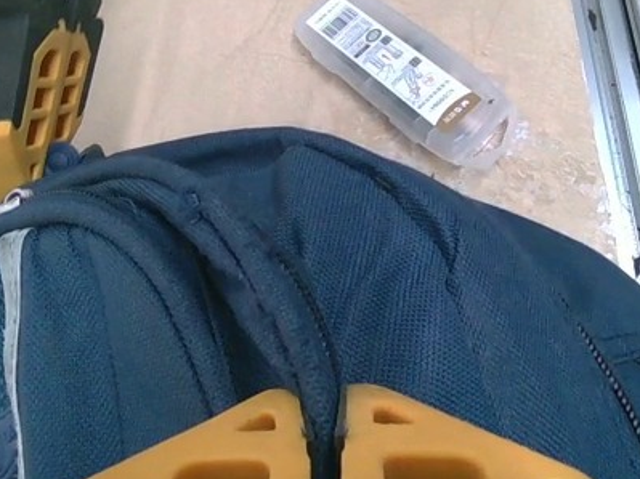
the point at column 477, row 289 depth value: 13.0 centimeters
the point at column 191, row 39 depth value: 38.6 centimeters
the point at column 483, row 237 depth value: 13.8 centimeters
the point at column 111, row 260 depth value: 12.4 centimeters
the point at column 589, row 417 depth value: 12.6 centimeters
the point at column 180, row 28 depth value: 39.3 centimeters
